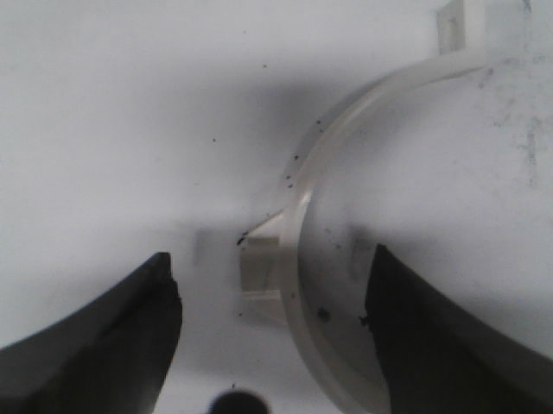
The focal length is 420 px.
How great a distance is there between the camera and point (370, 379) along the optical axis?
14.3cm

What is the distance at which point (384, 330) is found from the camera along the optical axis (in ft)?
0.358

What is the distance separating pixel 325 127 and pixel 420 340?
0.072m

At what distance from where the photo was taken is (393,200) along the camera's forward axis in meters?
0.138

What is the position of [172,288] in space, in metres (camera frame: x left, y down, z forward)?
(0.028, 0.027, 0.114)

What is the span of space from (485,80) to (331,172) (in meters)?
0.055

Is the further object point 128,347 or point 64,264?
point 64,264

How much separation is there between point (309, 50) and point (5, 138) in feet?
0.344

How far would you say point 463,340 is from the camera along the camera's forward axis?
0.075 m

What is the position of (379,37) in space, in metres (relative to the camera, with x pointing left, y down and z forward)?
(-0.032, -0.047, 0.134)

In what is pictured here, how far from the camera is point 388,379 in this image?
4.17 inches

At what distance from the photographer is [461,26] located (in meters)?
0.133

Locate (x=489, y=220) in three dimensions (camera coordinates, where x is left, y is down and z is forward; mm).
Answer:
(-68, 10, 137)

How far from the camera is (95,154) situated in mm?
142

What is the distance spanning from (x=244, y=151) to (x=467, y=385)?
9.2cm

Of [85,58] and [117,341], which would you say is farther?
[85,58]

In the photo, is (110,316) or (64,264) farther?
(64,264)

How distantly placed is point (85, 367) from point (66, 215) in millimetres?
86

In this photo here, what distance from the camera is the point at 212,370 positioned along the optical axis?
0.478ft

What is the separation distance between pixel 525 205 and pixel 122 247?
133 mm

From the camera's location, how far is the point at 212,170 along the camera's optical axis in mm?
140
